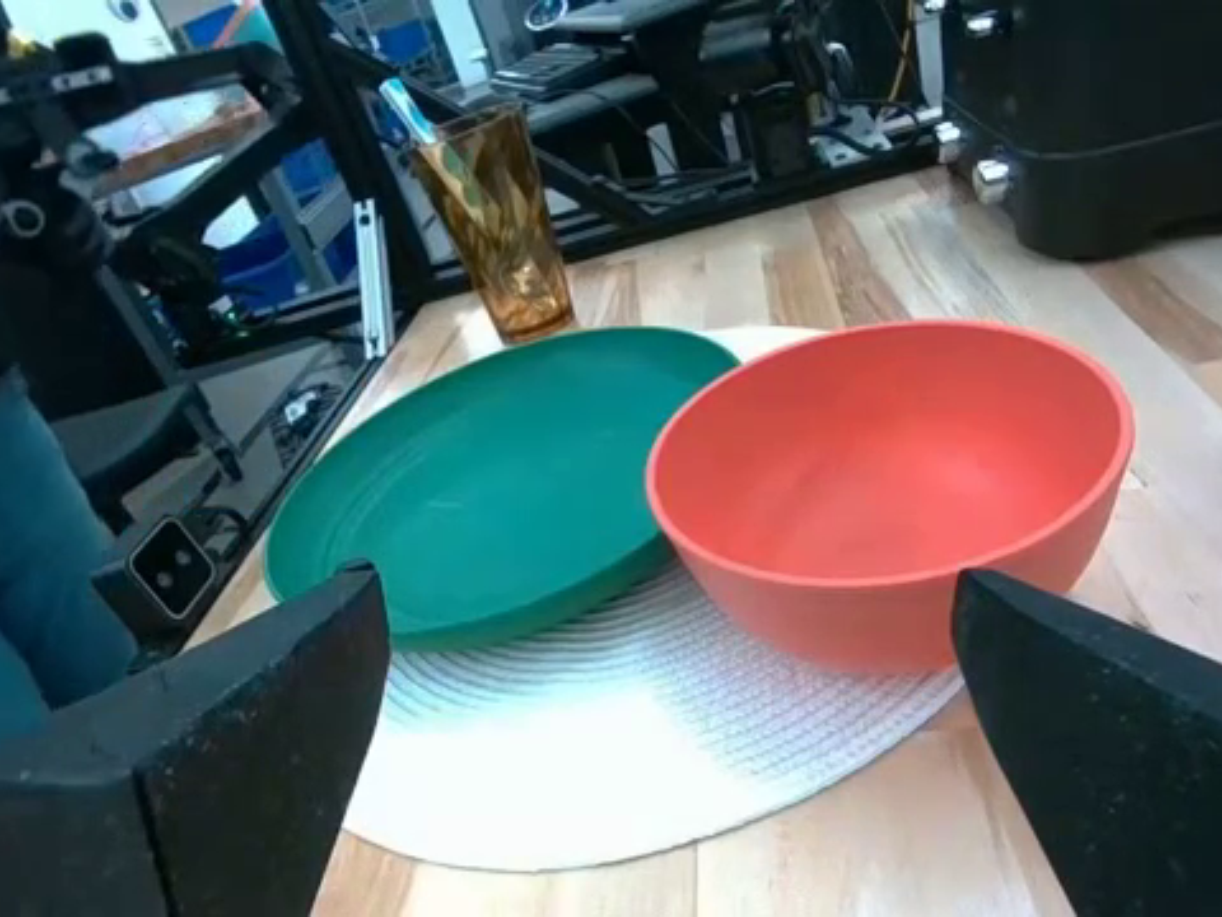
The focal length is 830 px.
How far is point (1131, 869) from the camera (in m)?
0.076
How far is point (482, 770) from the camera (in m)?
0.293
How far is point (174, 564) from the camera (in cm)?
43.3
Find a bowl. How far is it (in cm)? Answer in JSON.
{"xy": [899, 457], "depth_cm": 33.2}
